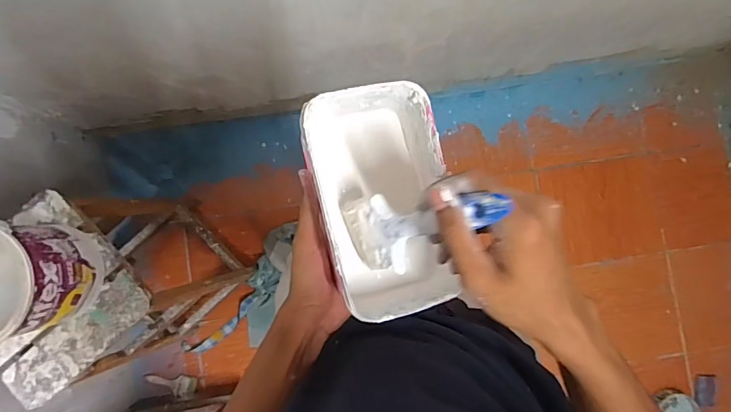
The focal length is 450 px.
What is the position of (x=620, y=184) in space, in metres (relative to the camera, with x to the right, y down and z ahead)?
(0.897, -0.076, 1.539)

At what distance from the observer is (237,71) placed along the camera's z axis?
3.663 feet

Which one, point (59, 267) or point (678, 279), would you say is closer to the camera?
point (59, 267)

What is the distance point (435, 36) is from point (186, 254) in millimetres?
1038

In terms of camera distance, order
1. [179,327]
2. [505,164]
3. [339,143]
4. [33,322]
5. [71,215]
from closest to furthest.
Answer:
[339,143] < [33,322] < [71,215] < [179,327] < [505,164]

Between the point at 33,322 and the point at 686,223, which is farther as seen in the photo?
the point at 686,223

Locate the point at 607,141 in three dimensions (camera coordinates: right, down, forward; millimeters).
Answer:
(825, -218, 1493)

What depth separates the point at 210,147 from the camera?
4.887ft

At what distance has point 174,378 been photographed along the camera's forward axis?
1.498m

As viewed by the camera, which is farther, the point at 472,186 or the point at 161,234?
the point at 161,234

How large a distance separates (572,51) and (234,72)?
97.4cm

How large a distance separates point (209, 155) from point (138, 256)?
1.261 ft

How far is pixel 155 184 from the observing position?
150.1cm

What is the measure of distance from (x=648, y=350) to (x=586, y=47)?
1.016 meters

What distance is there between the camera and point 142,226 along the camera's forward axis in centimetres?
138.8

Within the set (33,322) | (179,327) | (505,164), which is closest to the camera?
(33,322)

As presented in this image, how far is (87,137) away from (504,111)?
1.319 metres

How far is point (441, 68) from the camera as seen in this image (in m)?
1.277

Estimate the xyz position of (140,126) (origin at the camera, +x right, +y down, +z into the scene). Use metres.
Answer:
(-0.702, -0.249, 1.446)

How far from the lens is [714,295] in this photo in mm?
1444

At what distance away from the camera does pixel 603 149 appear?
149.5 centimetres

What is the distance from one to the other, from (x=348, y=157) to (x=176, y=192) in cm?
123.3

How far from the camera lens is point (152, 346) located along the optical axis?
123.7 centimetres
